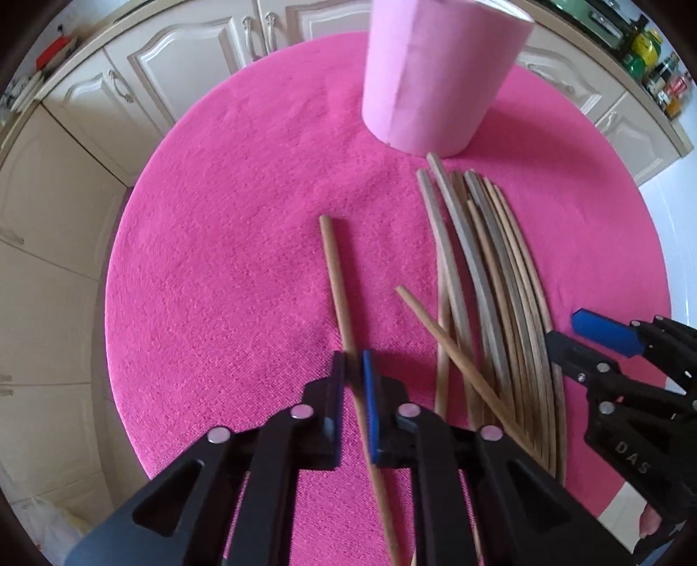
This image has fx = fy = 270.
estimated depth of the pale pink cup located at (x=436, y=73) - 8.3 cm.
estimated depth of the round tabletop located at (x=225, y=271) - 12.0 cm.
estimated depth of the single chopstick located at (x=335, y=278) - 11.8 cm.
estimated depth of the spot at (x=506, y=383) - 10.8 cm.
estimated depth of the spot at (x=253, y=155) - 13.4 cm.
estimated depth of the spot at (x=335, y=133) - 13.9 cm.
